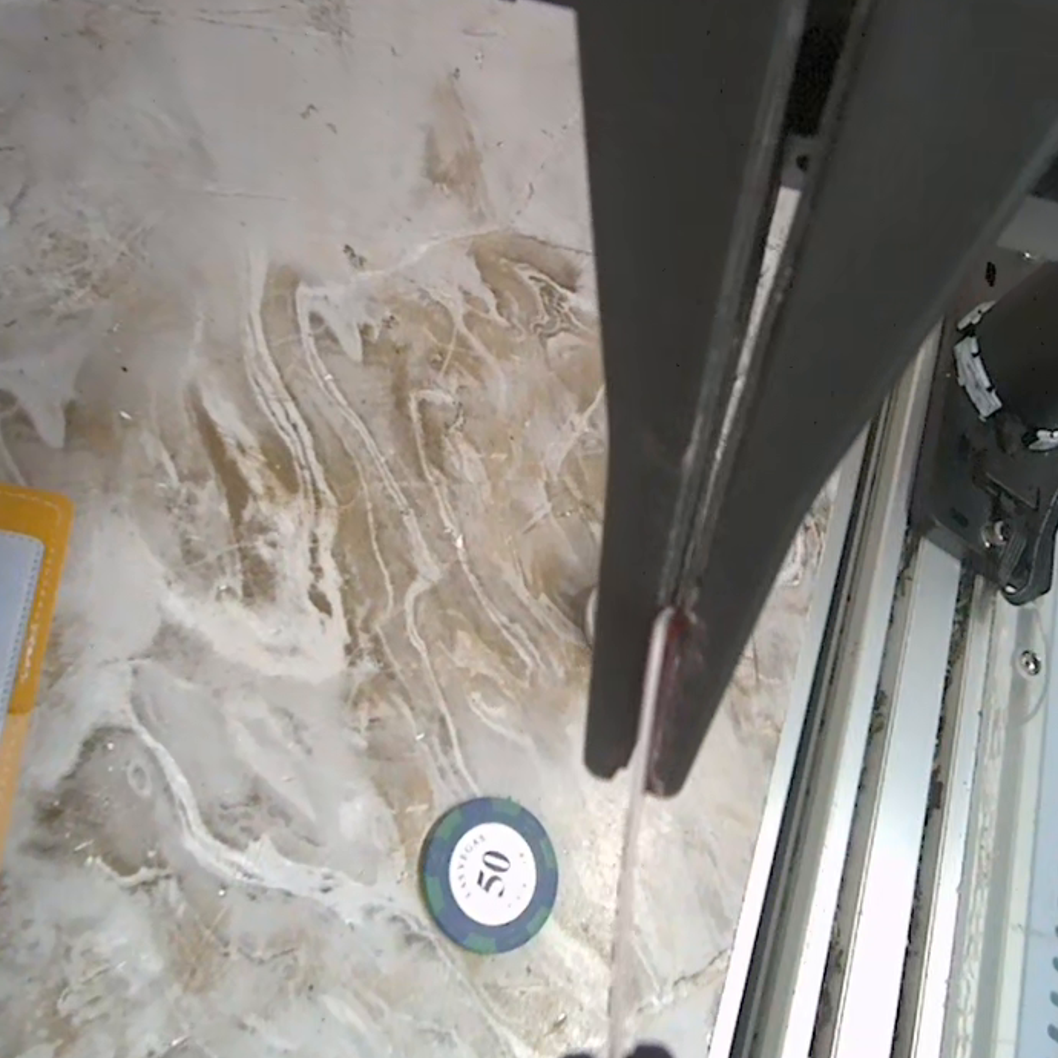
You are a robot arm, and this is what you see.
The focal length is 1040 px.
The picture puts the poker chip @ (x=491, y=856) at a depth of 0.295 m.
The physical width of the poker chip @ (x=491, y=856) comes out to 0.039 m.
